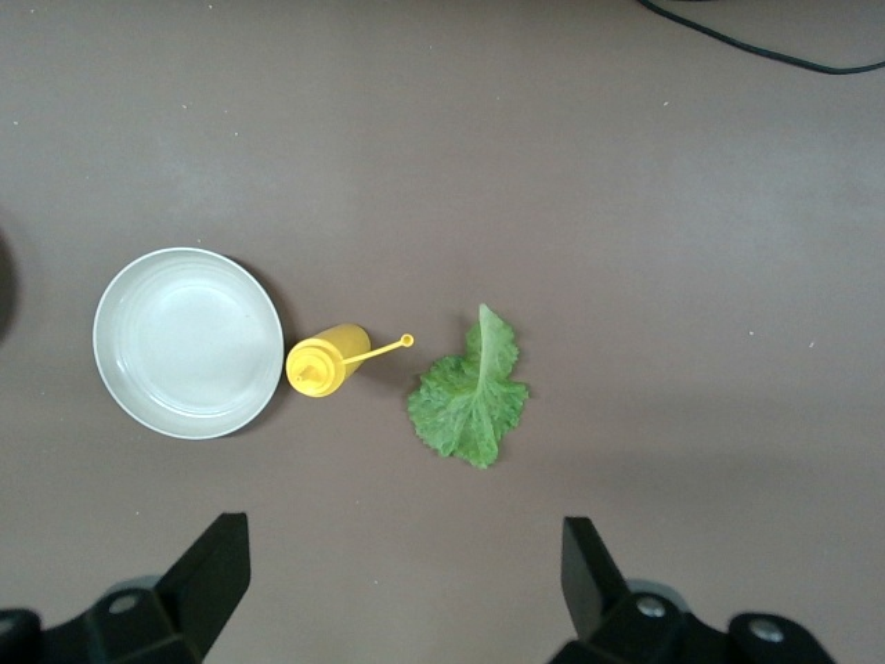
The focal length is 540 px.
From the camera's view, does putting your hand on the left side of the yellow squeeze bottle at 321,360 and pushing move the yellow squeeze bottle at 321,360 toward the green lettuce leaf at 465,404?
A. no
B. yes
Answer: B. yes
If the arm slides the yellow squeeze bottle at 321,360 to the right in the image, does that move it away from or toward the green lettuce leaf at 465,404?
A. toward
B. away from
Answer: A. toward
